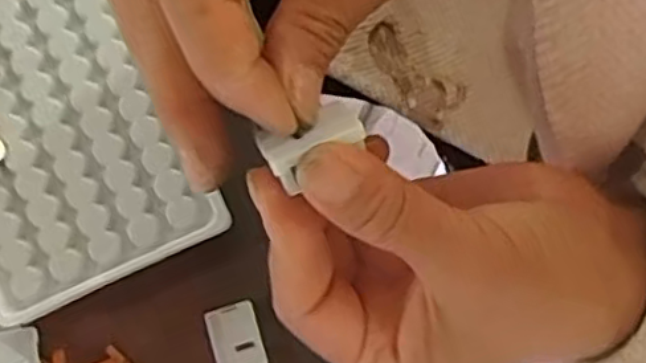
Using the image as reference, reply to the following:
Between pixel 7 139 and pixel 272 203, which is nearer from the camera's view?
pixel 272 203

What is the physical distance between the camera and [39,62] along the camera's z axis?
1.047 feet

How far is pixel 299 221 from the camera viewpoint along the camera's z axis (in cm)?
21.5

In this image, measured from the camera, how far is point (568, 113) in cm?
24.6

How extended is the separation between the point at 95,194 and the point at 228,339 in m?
0.078

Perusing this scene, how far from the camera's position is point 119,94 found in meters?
0.316

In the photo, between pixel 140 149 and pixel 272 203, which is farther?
pixel 140 149

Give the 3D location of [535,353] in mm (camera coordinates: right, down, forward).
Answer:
(63, 51, 232)

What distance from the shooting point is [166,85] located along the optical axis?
0.665 feet

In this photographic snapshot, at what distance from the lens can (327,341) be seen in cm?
23.1

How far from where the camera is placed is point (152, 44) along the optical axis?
7.86 inches

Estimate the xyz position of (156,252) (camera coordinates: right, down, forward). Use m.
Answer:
(-0.064, 0.027, 0.309)

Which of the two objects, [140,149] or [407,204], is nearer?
[407,204]

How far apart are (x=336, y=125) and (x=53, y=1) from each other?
0.547 ft

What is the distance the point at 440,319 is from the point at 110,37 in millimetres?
179

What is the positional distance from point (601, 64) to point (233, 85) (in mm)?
109

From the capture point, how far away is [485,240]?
21.0cm

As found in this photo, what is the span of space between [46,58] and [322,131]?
158 mm

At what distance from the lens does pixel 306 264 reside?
221 mm

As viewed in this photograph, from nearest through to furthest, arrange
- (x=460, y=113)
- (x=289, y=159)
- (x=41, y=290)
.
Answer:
(x=289, y=159), (x=41, y=290), (x=460, y=113)

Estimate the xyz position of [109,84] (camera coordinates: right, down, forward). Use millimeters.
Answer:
(-85, -39, 317)

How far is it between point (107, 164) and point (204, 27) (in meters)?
0.141

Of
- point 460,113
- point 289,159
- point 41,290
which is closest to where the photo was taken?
point 289,159
